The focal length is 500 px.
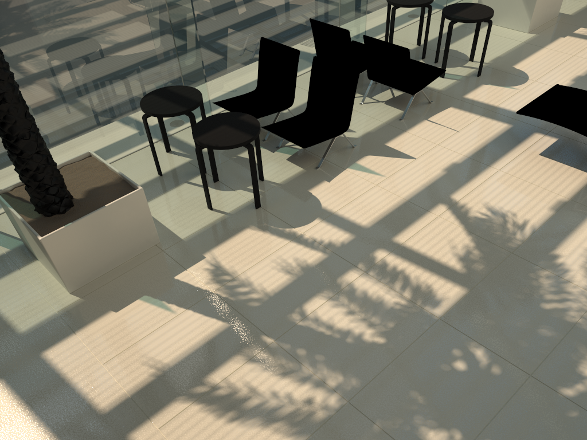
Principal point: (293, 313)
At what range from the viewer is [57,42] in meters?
5.00

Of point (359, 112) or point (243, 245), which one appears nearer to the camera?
point (243, 245)

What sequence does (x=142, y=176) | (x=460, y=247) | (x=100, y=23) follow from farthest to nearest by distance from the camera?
(x=142, y=176), (x=100, y=23), (x=460, y=247)

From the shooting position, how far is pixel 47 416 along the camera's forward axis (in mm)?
3742

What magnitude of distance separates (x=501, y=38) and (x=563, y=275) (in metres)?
5.53

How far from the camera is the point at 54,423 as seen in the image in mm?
3705

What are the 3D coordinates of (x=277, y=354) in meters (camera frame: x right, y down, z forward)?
(-0.13, 0.34, 4.02)

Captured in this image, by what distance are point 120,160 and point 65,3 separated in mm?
1700

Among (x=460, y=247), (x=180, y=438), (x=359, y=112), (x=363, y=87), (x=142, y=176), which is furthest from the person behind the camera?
(x=363, y=87)

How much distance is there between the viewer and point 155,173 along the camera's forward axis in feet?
19.3

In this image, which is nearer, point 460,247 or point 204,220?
point 460,247

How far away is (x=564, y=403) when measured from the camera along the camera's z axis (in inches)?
142

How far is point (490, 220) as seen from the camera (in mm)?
5006

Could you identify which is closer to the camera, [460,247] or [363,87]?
[460,247]

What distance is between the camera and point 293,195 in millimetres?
5460

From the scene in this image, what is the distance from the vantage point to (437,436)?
3476 mm

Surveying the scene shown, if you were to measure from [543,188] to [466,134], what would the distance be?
4.23ft

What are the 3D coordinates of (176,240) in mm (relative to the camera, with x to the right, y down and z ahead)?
(-1184, -734, 5049)

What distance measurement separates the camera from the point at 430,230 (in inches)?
195

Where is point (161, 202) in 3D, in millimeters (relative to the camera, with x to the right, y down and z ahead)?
(-1447, -1215, 5496)

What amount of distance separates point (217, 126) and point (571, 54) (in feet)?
19.3

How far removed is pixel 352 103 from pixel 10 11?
3.46m

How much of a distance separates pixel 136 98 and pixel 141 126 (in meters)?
0.34
